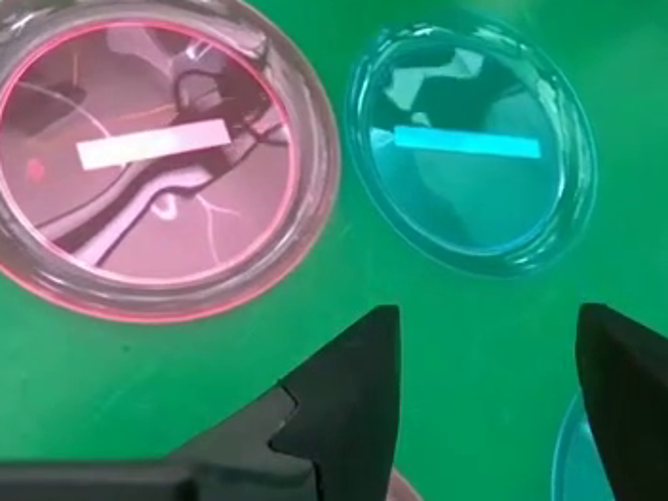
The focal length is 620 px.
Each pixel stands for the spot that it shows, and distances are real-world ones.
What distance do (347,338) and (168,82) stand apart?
0.749 ft

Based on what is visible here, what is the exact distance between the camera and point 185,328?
0.878ft

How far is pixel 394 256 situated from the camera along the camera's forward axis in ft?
1.000

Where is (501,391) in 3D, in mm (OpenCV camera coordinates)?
(85, 71, 305)

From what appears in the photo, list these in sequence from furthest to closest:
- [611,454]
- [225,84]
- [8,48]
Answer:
[225,84] → [8,48] → [611,454]

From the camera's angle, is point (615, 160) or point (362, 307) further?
point (615, 160)

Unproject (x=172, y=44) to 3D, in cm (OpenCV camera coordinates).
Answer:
(-7.2, -9.4, 29.2)

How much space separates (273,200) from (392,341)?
0.667ft

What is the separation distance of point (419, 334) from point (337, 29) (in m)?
0.164

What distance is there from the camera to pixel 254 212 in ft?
0.939

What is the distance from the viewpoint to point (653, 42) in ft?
1.328

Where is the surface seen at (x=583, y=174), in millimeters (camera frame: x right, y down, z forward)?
(152, -46, 356)

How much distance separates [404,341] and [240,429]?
235 mm

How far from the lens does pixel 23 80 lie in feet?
0.881

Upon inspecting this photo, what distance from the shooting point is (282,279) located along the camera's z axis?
0.285 meters

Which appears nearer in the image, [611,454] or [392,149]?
[611,454]

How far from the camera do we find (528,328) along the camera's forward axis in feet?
1.045

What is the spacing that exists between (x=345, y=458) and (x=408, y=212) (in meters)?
0.250

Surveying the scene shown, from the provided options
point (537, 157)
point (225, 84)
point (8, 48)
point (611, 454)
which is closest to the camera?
point (611, 454)

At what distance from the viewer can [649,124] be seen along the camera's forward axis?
0.385m

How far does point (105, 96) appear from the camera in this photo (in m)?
0.278
